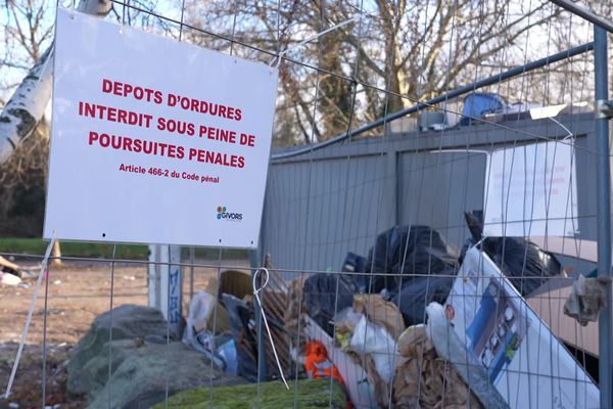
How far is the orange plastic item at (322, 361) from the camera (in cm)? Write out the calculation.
Edges: (316, 340), (341, 384)
Real span ≈ 27.7 cm
Span in the image = √((341 − 316)² + (384 − 340)²) = 51 px
Focal length ≈ 790 px
Distance from the camera = focal length × real span / span in the image = 790 × 27.7 / 51 = 429.1 cm
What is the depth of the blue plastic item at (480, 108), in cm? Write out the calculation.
Edges: (459, 121), (506, 103)
Real span ≈ 28.6 cm
Span in the image = √((506 − 459)² + (121 − 103)²) = 50 px
Distance from the camera = focal length × real span / span in the image = 790 × 28.6 / 50 = 451.9 cm
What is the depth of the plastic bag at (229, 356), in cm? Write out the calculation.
Edges: (230, 338), (235, 375)
Real span ≈ 26.7 cm
Span in the image = √((235 − 230)² + (375 − 338)²) = 37 px
Distance from the camera = focal length × real span / span in the image = 790 × 26.7 / 37 = 570.1 cm
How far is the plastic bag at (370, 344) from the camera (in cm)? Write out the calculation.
Edges: (362, 314), (390, 382)
Real span ≈ 35.3 cm
Span in the image = √((390 − 362)² + (382 − 314)²) = 74 px
Distance from the camera = focal length × real span / span in the image = 790 × 35.3 / 74 = 376.9 cm
